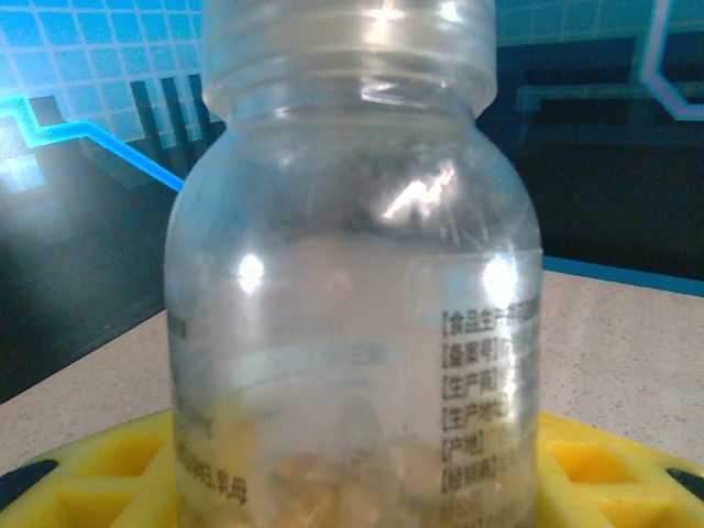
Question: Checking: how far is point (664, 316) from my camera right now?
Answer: 0.490 m

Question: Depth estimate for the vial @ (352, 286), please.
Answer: 0.047 m

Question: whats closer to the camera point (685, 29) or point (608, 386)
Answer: Point (608, 386)

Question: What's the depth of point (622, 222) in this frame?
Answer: 0.589 m

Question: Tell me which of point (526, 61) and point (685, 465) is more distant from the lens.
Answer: Point (526, 61)

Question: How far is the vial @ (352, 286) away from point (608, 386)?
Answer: 0.447 m

